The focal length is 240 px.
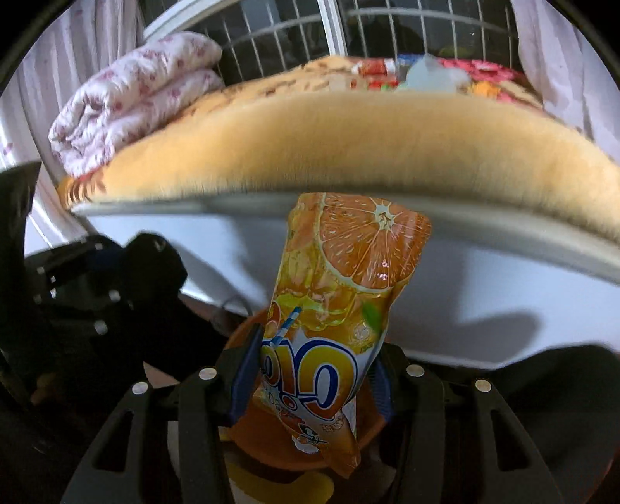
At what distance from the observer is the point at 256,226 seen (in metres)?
0.27

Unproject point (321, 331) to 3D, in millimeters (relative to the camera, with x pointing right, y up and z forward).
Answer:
(4, -22, 85)

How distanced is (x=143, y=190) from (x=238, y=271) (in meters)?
0.21

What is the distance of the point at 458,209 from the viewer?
137 millimetres

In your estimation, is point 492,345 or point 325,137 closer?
point 325,137

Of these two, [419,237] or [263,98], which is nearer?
[419,237]

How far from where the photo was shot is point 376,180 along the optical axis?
0.14 m

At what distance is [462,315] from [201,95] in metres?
0.91

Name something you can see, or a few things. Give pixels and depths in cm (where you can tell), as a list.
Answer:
- folded floral quilt [132,97]
- orange drink pouch [341,306]: 8.4 cm

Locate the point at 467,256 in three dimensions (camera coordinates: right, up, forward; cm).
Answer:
(14.3, 1.2, 18.5)

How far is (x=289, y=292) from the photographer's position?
92 mm

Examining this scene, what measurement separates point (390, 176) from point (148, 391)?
16.0cm

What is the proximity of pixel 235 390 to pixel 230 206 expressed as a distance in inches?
7.35

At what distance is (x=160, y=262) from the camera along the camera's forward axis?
5.76 inches

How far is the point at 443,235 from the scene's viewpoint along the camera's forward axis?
0.536ft

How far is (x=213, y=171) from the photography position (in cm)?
17.4

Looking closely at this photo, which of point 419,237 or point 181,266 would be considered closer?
point 419,237

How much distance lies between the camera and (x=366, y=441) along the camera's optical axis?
20.3 cm
